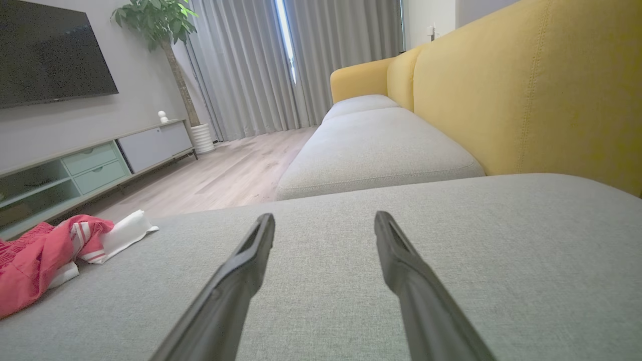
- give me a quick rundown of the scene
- It's a living room seen from low over a grey sofa seat, with yellow backrests along the right and a gripper's two fingers in front. Some red and white fabric is bunched up on the left, near a low cabinet under a wall-mounted TV. Grey curtains cover the back, and the floor is light wood.
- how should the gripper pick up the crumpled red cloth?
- Pinch a raised fold with both fingers and lift slowly so the loose ends don't snag.
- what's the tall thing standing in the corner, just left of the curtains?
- A potted plant
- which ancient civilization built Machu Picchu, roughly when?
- Machu Picchu was built by the Inca in the 15th century.
- So how far is the spot at [317, 344] from the spot at [532, 54]? Answer in m.
- 0.6 meters
- Distance of the spot at [121, 57] from the lens? Answer in m.
- 2.5 meters
- Between the garment at [55, 252] and the spot at [174, 122], what's the distance? Answer in m.
- 2.8 meters
- Answer this for the image: the garment at [55, 252] closer to the camera than the spot at [335, 280]?
- no
